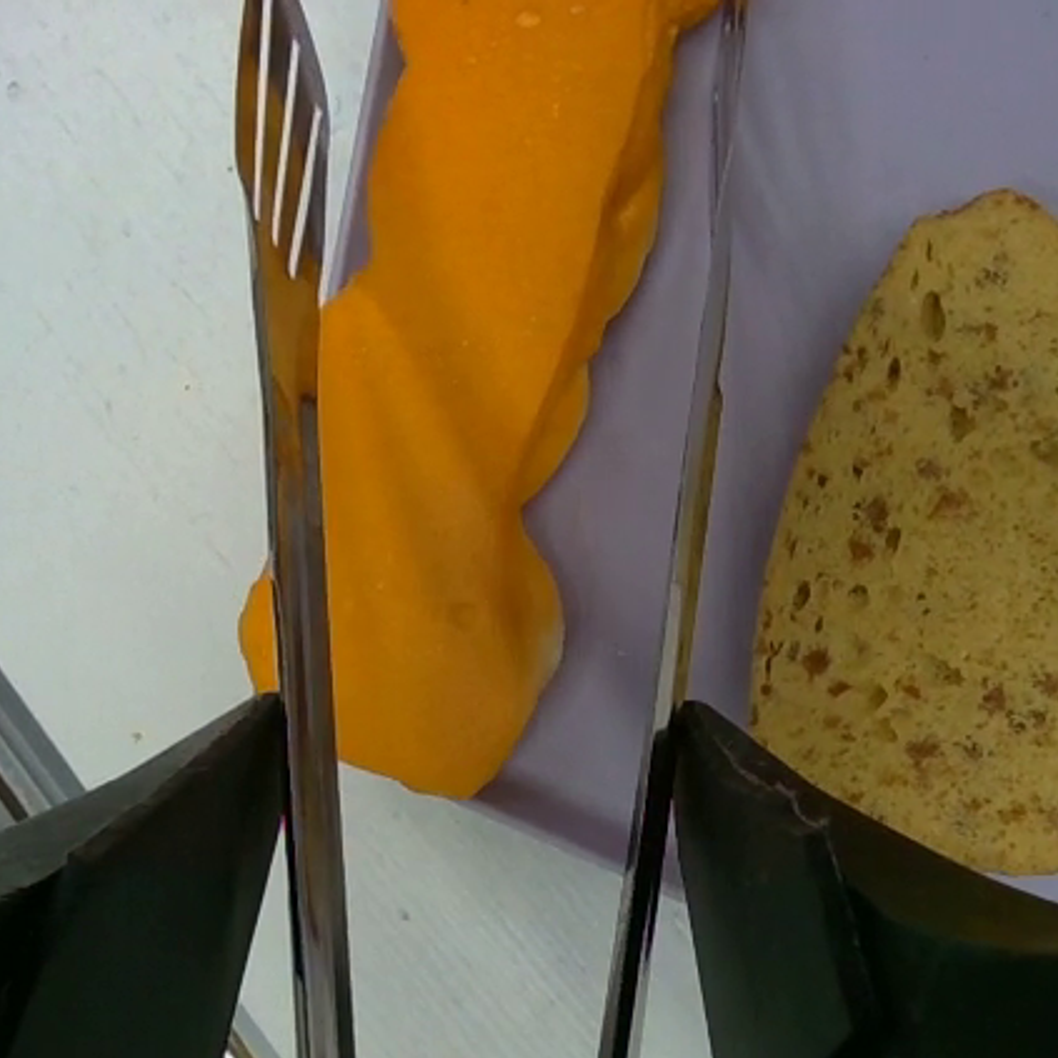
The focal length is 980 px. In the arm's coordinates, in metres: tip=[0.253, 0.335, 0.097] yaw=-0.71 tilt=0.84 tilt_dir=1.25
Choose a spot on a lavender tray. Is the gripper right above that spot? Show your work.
Lavender tray: at (894, 151)
Where the gripper would land: (625, 647)
Error right in the image ~ 0.052 m
Error up in the image ~ 0.099 m
Image right, in the arm's axes = (cos(yaw), sin(yaw)) = (cos(-0.71), sin(-0.71)) = (0.758, -0.652)
Image up, in the arm's axes = (-sin(yaw), cos(yaw)) = (0.652, 0.758)
Move = error right * image right + error up * image up = 0.052 * (0.758, -0.652) + 0.099 * (0.652, 0.758) = (0.104, 0.041) m
Target = tip + move = (0.253, 0.335) + (0.104, 0.041) = (0.357, 0.376) m
Length of the move = sqrt(0.104**2 + 0.041**2) = 0.112 m
Lined up (within 0.02 m)? 0.112 >= 0.02, so no
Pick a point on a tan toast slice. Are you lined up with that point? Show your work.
Tan toast slice: at (1019, 536)
Where the gripper would land: (625, 647)
Error right in the image ~ 0.076 m
Error up in the image ~ 0.028 m
Image right, in the arm's axes = (cos(yaw), sin(yaw)) = (cos(-0.71), sin(-0.71)) = (0.758, -0.652)
Image up, in the arm's axes = (-sin(yaw), cos(yaw)) = (0.652, 0.758)
Move = error right * image right + error up * image up = 0.076 * (0.758, -0.652) + 0.028 * (0.652, 0.758) = (0.076, -0.028) m
Target = tip + move = (0.253, 0.335) + (0.076, -0.028) = (0.329, 0.307) m
Length of the move = sqrt(0.076**2 + (-0.028)**2) = 0.081 m
Lined up (within 0.02 m)? 0.081 >= 0.02, so no
